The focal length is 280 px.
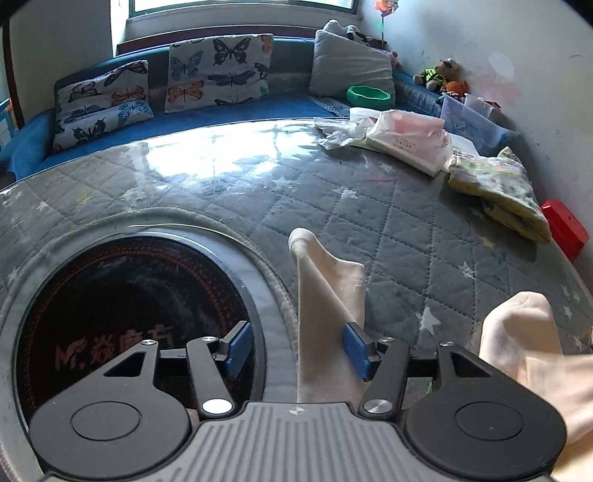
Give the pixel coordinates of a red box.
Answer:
[563, 226]

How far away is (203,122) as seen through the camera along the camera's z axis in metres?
1.127

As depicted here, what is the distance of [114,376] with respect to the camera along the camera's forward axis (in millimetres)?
68

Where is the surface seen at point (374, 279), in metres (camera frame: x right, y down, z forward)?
(0.065, 0.022, 0.231)

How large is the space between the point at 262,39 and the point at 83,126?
1100mm

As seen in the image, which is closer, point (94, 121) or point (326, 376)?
point (326, 376)

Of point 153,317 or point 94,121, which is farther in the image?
point 94,121

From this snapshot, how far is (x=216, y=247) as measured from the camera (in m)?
0.237

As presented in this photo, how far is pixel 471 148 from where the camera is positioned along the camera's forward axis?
1.481ft

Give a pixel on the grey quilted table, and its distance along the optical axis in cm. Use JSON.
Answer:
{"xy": [408, 237], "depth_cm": 27.0}

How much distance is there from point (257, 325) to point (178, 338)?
5.9cm

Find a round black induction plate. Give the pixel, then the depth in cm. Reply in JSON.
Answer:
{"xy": [122, 319], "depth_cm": 18.0}

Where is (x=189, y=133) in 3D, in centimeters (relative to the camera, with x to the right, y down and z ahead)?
(-17.2, -19.1, 38.1)

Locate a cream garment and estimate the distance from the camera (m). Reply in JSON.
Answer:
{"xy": [326, 315], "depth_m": 0.150}

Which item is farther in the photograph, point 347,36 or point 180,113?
point 347,36

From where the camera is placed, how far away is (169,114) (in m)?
1.204

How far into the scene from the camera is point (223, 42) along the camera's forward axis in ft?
3.764

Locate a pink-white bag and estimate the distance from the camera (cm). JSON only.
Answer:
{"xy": [408, 137], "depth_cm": 34.1}

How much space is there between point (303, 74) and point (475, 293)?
173.4cm

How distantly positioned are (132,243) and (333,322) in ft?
0.664

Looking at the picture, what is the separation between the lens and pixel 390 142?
1.170 feet

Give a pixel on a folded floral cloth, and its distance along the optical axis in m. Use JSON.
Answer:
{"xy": [497, 189], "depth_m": 0.304}

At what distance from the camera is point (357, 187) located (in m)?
0.319
